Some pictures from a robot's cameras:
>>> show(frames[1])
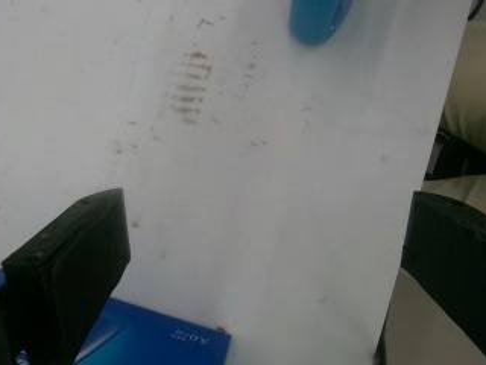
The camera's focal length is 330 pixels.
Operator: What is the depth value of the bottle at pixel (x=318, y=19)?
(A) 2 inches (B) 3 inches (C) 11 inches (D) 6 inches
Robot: C
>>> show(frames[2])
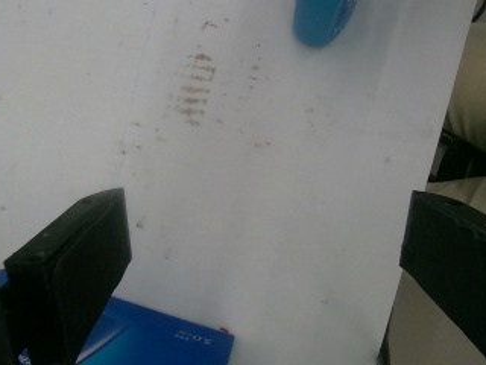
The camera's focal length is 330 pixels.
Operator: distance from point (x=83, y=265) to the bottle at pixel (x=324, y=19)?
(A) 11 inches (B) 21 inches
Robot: A
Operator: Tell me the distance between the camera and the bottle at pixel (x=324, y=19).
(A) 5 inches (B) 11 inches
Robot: B
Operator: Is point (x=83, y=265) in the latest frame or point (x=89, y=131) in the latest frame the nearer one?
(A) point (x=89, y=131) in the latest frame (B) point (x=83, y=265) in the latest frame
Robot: B
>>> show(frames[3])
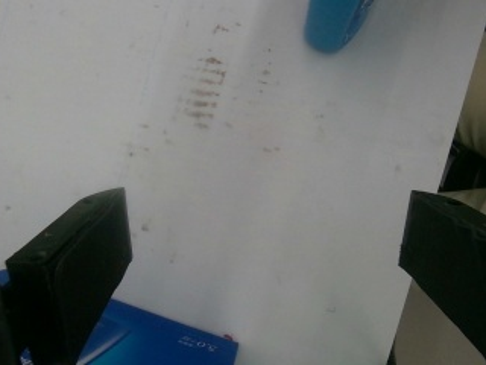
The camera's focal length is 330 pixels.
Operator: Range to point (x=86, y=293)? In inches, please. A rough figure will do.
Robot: 3 inches.
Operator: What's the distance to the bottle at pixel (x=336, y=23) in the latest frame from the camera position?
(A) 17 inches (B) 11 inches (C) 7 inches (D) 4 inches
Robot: B
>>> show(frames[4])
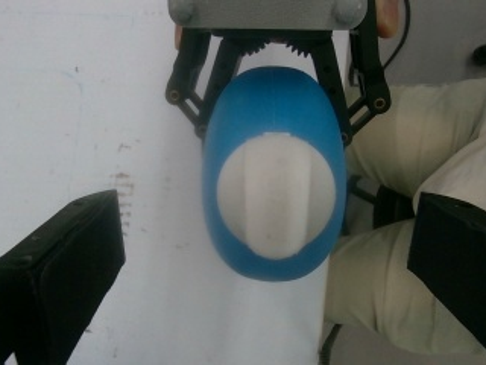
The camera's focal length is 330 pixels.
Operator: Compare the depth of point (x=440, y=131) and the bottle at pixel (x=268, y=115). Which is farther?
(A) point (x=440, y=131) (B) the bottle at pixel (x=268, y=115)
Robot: A
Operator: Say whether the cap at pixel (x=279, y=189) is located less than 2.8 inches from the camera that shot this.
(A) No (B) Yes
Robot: A
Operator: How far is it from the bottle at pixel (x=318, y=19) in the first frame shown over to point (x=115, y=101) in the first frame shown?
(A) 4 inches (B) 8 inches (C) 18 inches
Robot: B
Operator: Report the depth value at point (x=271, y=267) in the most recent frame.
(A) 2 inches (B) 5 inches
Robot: B
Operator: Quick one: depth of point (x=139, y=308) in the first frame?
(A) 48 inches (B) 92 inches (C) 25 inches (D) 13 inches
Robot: D
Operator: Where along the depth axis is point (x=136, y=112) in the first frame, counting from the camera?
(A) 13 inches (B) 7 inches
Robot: A
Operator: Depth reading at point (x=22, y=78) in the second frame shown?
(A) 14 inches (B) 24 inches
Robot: A
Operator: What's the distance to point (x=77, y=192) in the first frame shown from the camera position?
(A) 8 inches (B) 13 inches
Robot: B
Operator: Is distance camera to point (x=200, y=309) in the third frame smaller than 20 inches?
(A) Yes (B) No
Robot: A
